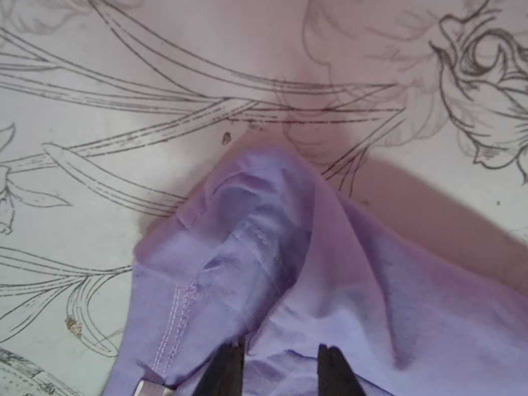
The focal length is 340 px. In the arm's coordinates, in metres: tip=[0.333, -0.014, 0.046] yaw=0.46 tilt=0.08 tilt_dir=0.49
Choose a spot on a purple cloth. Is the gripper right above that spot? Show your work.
Purple cloth: at (261, 270)
Spot straight below the gripper: (275, 277)
Gap right in the image ≈ -0.004 m
Gap up in the image ≈ 0.002 m
Image right, in the arm's axes = (cos(yaw), sin(yaw)) = (cos(0.46), sin(0.46)) = (0.896, 0.444)
Image up, in the arm's axes = (-sin(yaw), cos(yaw)) = (-0.444, 0.896)
Move = gap right × image right + gap up × image up = -0.004 × (0.896, 0.444) + 0.002 × (-0.444, 0.896) = (-0.004, 0.000) m
Goal = tip + move = (0.333, -0.014) + (-0.004, 0.000) = (0.329, -0.014) m
Distance to move = √((-0.004)² + 0.000²) = 0.004 m
Lined up (within 0.02 m)? 0.004 < 0.02, so yes
